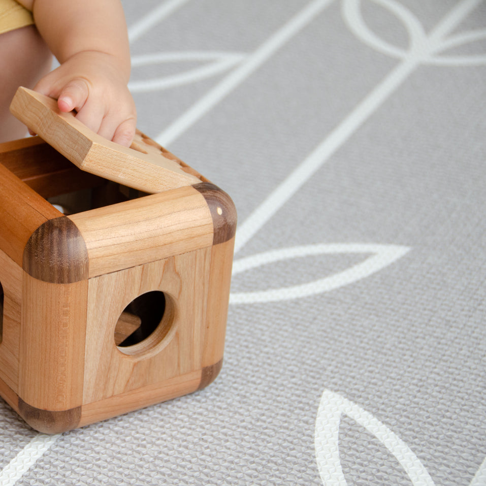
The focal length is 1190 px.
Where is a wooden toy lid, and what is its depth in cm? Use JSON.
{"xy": [98, 148], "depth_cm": 63.9}
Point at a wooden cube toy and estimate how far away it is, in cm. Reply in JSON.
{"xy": [90, 270], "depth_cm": 62.8}
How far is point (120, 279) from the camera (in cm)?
64.2
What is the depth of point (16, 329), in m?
0.660
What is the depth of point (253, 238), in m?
0.845
